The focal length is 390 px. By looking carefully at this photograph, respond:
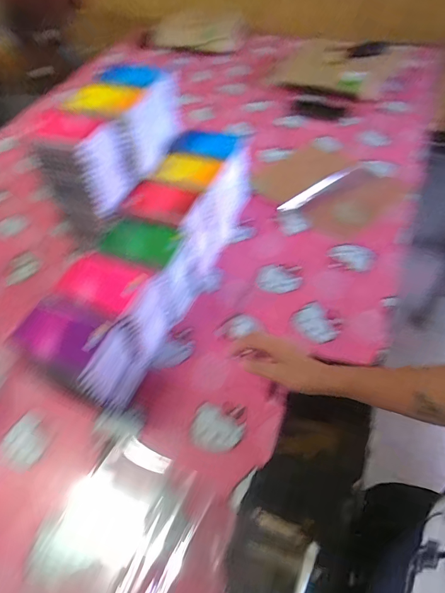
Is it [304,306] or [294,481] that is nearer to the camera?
[294,481]

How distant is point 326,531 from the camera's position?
513 millimetres

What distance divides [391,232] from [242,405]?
65.6 centimetres

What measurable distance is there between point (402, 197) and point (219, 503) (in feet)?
2.67

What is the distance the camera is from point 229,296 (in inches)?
30.43

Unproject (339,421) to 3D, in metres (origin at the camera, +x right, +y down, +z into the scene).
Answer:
(0.179, 0.192, 0.602)

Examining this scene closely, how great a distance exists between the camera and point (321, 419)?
0.61 metres

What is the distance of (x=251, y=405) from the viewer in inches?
24.30

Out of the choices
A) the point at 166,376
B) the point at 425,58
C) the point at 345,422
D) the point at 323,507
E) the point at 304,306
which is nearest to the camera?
the point at 323,507

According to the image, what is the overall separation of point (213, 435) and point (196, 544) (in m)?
0.14

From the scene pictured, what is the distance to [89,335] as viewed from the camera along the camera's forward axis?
22.02 inches

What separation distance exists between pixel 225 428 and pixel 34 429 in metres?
0.31

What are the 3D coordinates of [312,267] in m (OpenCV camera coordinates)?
(0.186, -0.059, 0.814)

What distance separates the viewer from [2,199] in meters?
1.00

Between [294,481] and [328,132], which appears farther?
[328,132]

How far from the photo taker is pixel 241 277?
0.80 metres

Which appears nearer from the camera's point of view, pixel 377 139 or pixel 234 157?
pixel 234 157

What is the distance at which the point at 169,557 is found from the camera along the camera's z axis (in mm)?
528

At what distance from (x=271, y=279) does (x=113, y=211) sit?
0.33m

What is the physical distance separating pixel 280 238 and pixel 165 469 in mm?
537

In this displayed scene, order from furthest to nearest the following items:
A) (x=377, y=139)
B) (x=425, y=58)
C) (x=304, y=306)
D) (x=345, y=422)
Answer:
(x=425, y=58) > (x=377, y=139) > (x=304, y=306) > (x=345, y=422)

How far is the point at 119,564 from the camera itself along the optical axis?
524mm

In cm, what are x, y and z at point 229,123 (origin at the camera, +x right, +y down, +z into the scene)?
(2.2, -56.3, 128.0)
